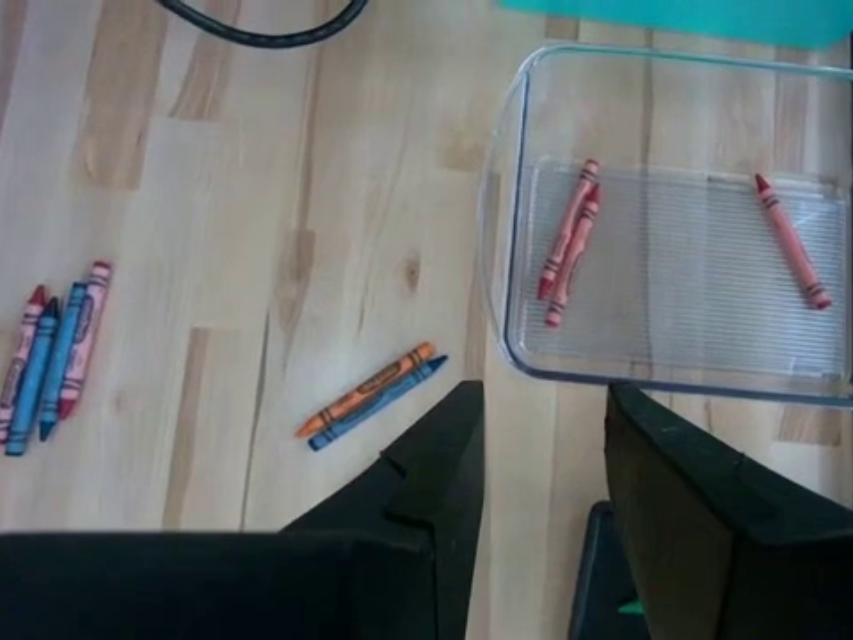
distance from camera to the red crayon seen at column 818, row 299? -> 0.356 m.
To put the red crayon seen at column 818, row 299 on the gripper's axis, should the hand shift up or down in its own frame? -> To aim directly at the red crayon seen at column 818, row 299, the end effector must shift, in its own frame, down.
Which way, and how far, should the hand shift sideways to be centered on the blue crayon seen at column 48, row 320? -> Roughly 0.271 m to the left for the blue crayon seen at column 48, row 320.
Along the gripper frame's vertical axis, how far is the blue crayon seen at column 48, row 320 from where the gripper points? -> The up/down move of the end effector in its own frame that lines it up with the blue crayon seen at column 48, row 320 is 0.062 m down.
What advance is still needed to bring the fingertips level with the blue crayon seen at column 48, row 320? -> I'd say 0.211 m.
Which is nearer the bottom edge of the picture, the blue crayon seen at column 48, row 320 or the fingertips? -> The fingertips are closer to the bottom edge than the blue crayon seen at column 48, row 320.
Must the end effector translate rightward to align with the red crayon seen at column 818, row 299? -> Yes
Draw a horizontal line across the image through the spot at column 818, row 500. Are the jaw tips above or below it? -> In the image, the jaw tips are above the spot at column 818, row 500.
